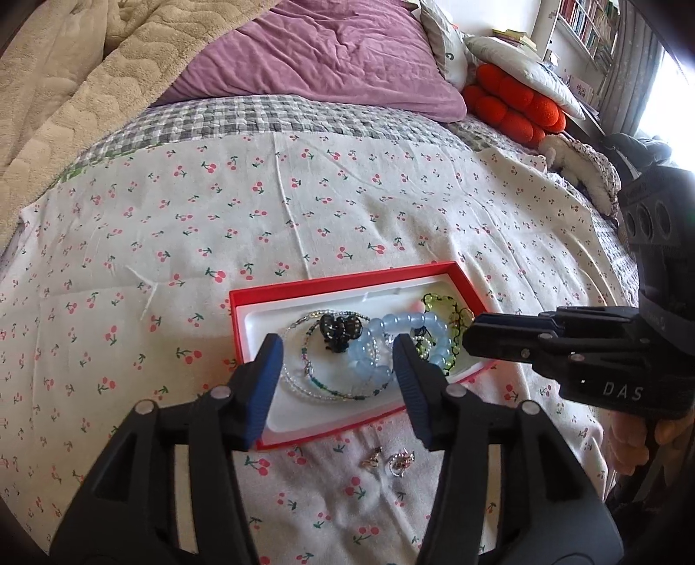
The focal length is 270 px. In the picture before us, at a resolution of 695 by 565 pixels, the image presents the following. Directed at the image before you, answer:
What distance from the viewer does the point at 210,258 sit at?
0.701 feet

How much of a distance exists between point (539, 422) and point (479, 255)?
10.83 inches

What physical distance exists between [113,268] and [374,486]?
0.272 m

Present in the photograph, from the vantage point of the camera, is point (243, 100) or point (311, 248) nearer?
point (311, 248)

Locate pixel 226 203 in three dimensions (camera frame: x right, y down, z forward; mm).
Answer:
(-118, -75, 264)

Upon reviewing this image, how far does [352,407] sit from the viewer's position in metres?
0.137

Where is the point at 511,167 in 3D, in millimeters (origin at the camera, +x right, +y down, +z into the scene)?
(335, -204, 401)

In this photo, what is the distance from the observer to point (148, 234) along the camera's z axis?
8.12 inches

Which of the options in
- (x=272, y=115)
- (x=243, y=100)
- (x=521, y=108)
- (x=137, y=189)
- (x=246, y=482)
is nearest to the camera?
(x=246, y=482)

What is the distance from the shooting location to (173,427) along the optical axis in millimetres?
60

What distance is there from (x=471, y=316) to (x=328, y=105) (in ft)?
1.504

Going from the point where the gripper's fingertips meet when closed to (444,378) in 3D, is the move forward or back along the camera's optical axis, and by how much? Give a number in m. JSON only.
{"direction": "back", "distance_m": 0.048}

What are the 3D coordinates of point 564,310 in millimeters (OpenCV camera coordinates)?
(153, 25, 129)

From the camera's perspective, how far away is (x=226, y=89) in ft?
1.286

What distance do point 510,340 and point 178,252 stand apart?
0.252m

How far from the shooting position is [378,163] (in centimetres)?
34.3

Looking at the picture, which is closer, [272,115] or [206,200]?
[206,200]

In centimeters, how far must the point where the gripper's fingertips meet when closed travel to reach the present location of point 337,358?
3.1

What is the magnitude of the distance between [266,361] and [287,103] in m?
0.435

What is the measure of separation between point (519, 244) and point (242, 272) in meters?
0.371

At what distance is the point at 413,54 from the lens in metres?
0.509

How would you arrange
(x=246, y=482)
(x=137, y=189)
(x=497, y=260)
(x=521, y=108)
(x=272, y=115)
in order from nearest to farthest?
(x=246, y=482), (x=137, y=189), (x=497, y=260), (x=272, y=115), (x=521, y=108)

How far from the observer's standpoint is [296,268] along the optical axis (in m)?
0.232

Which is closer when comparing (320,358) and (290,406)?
(290,406)

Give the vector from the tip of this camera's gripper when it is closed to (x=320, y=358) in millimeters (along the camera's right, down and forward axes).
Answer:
(-9, 16, 24)

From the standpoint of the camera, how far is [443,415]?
0.068 metres

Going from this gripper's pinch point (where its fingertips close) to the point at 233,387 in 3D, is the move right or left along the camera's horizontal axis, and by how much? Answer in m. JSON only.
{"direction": "left", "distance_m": 0.033}
